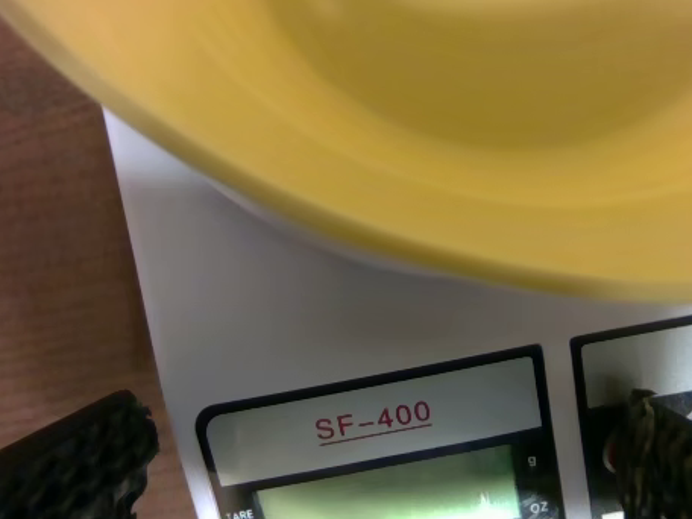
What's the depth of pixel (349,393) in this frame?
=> approximately 9.5 centimetres
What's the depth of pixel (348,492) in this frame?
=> approximately 9.8 centimetres
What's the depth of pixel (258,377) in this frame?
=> approximately 9.6 centimetres
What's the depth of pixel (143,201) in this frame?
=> approximately 9.5 centimetres
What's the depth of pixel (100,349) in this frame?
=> approximately 12.2 centimetres
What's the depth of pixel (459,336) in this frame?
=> approximately 9.1 centimetres
